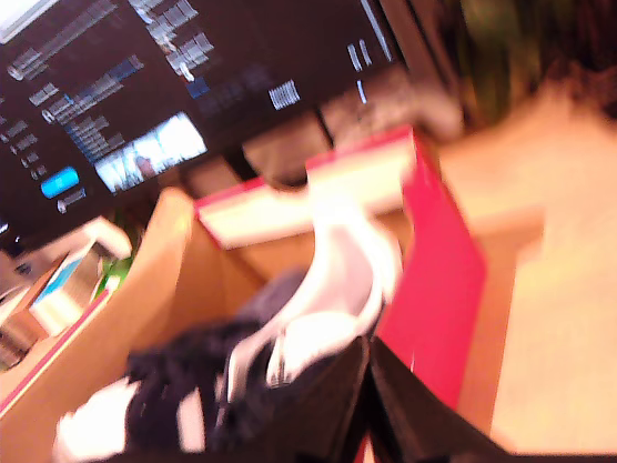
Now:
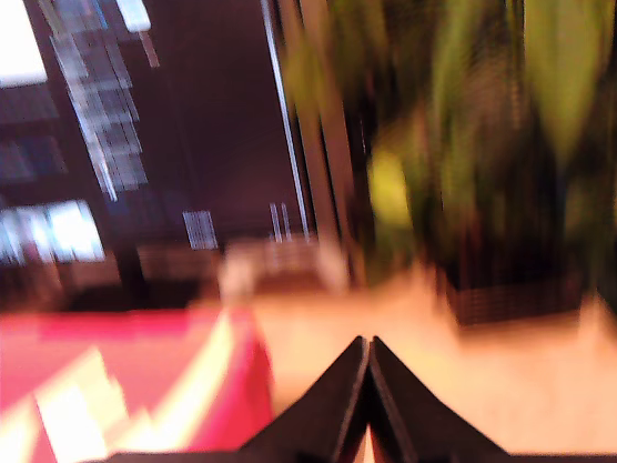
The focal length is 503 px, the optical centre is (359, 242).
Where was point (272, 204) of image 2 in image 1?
[350, 46]
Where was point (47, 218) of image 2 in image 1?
[156, 138]
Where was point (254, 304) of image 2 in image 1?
hidden
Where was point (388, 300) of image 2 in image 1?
[515, 128]
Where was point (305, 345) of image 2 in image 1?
hidden
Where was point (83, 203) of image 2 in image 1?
[183, 115]
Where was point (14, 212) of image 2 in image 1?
[131, 144]
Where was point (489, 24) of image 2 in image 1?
out of view
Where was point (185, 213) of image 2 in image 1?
[271, 92]
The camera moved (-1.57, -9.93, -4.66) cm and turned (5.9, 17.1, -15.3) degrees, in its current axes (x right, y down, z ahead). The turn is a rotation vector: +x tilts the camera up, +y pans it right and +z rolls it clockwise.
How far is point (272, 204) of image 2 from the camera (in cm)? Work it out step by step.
Same point in image 1: (350, 46)
Lens distortion: small
With the camera's turn undone = (350, 46) rotated by (-5.9, -17.1, 15.3) degrees = (246, 82)
Disparity in y = 82 - 204 = -122 px
Pixels from centre = 82 - 242 = -160 px
Depth = (focal length * move down - pixels from centre * move ahead) / disparity = (503 * (-9.93) - (-160) * (-4.66)) / (-122) = (-4994.79 - 745.6) / (-122) = -5740.39 / (-122) = 47.1 cm
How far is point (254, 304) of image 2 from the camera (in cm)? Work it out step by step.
Same point in image 1: hidden, so can't triangulate
Estimated depth ~ 59.4 cm
